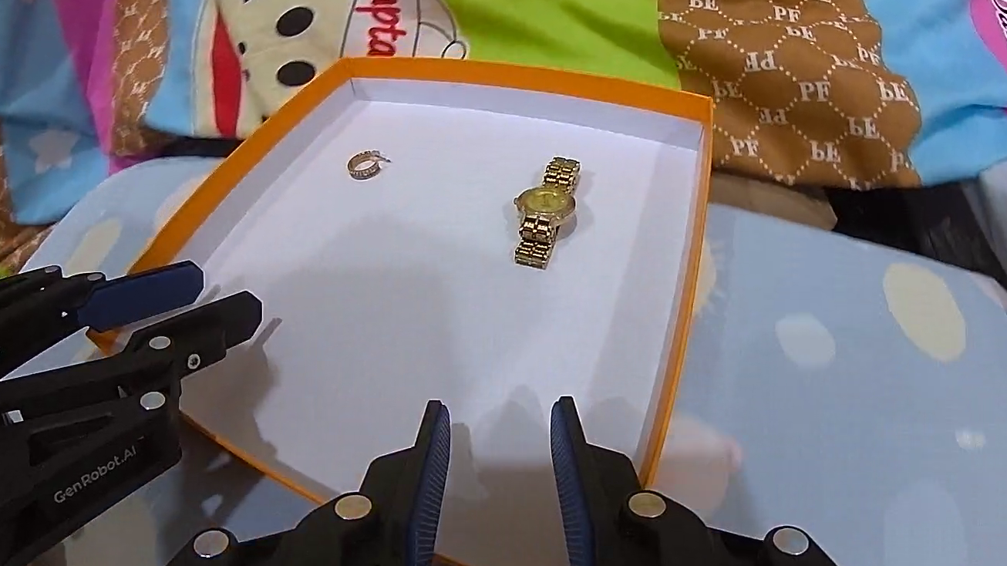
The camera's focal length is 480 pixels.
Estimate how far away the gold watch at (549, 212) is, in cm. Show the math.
Real size ≈ 2.2 cm
Edges: (516, 208), (572, 215)
Size in pixels = √((572 − 516)² + (215 − 208)²) = 56 px
Distance = focal length × real size / size in pixels = 480 × 2.2 / 56 = 18.9 cm
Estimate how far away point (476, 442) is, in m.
0.136
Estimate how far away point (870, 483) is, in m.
0.111
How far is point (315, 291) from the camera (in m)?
0.175
